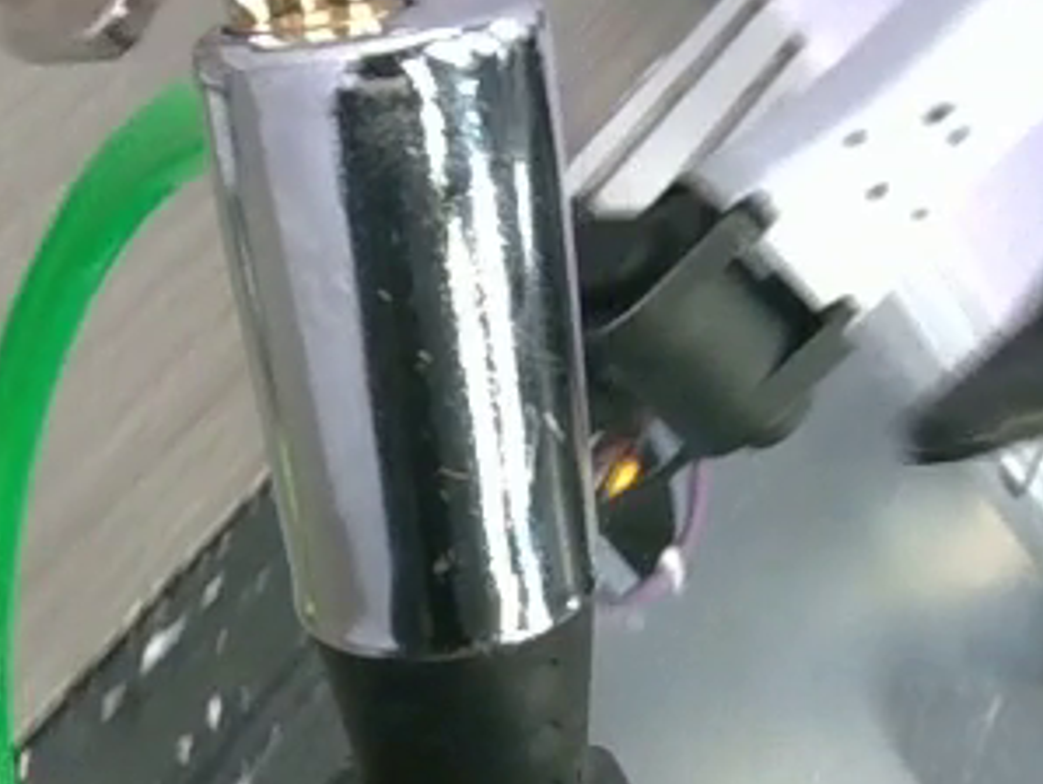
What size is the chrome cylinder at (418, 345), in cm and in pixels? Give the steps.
True size ≈ 4.1 cm
Edges: (367, 15), (466, 651)
Apparent size = √((466 − 367)² + (651 − 15)²) = 644 px
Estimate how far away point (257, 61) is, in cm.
8.5
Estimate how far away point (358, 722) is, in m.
0.110
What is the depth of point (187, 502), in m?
0.514
